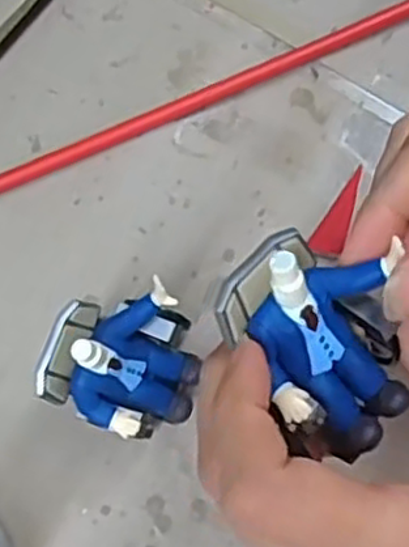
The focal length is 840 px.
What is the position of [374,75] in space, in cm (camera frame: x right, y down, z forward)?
(7.5, -8.8, 35.9)

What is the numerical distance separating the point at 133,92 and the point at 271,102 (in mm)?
61

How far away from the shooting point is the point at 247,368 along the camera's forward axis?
0.215 metres

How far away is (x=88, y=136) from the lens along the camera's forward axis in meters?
0.363

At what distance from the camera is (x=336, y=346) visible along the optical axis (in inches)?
9.21

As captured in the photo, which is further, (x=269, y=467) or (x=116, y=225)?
(x=116, y=225)

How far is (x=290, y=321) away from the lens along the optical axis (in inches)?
8.81

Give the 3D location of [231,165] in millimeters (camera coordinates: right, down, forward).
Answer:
(12, -47, 359)

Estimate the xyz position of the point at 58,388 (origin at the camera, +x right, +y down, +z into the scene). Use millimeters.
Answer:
(-49, 37, 300)

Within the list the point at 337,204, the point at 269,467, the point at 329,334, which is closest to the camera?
the point at 269,467

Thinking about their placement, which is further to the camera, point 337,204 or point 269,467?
point 337,204

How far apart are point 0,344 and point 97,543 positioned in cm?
8.4

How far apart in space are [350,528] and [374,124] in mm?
207

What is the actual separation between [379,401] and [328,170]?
5.39 inches

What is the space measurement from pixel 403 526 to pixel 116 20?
26.1 centimetres

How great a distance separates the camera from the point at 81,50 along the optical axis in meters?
0.373

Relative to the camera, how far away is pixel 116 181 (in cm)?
35.9

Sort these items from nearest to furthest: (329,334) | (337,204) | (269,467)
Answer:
(269,467) < (329,334) < (337,204)

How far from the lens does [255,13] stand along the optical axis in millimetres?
368

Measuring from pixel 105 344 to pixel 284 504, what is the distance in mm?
124

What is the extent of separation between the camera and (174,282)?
0.353 m

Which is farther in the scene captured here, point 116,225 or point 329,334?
point 116,225

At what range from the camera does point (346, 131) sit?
0.357 metres
